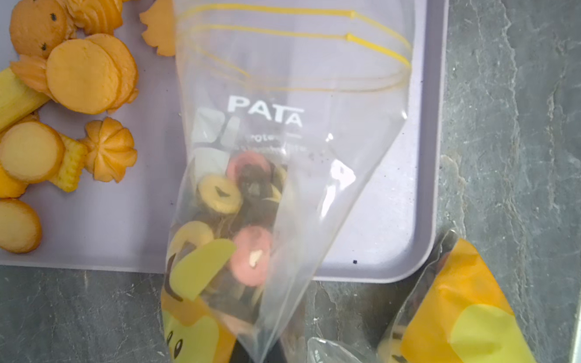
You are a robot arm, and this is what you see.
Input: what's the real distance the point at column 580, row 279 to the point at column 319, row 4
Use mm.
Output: They're about 261 millimetres apart.
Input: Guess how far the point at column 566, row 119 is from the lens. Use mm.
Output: Somewhere near 230 millimetres.
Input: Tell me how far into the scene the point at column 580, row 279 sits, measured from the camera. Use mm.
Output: The camera is 238 millimetres from the point at column 580, row 279.
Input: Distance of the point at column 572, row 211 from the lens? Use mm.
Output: About 234 millimetres.
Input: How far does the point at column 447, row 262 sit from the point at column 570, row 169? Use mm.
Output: roughly 111 millimetres
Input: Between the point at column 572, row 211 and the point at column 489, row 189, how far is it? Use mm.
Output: About 60 millimetres, straight-line.
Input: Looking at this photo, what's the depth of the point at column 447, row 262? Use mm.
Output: I'd estimate 211 millimetres.
